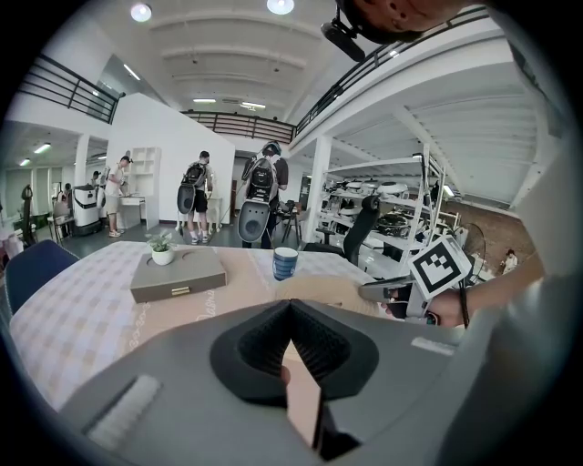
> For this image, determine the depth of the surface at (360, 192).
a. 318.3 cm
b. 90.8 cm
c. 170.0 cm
c. 170.0 cm
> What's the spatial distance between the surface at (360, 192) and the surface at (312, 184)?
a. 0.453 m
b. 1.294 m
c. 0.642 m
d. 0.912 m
b. 1.294 m
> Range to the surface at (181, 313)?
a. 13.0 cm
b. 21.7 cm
b. 21.7 cm
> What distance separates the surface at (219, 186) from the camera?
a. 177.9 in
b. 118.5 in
b. 118.5 in
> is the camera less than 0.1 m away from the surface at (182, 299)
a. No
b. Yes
a. No
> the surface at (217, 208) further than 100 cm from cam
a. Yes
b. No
a. Yes
